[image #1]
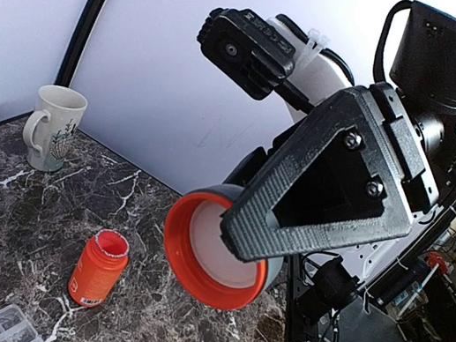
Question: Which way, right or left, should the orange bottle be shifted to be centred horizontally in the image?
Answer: Right.

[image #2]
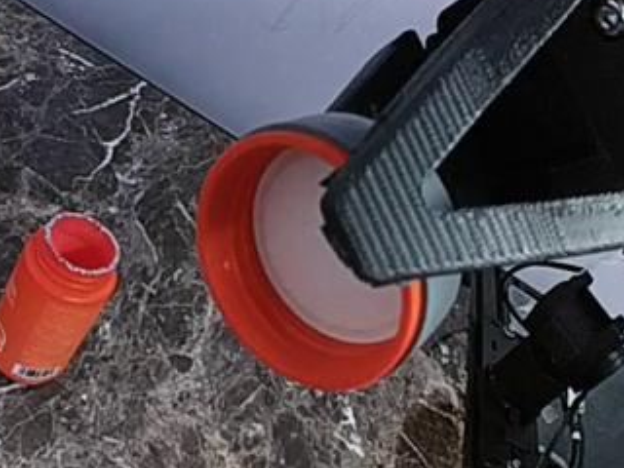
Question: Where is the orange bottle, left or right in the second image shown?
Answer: Left.

